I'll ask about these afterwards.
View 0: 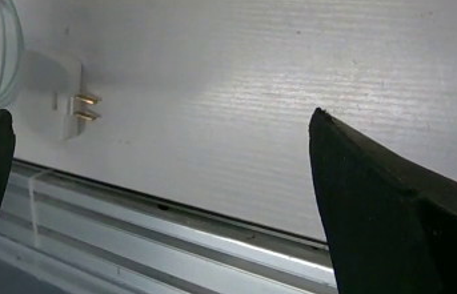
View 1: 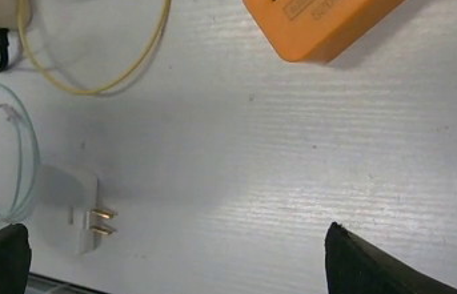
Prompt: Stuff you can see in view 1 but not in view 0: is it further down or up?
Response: Up.

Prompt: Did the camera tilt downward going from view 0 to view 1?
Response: No.

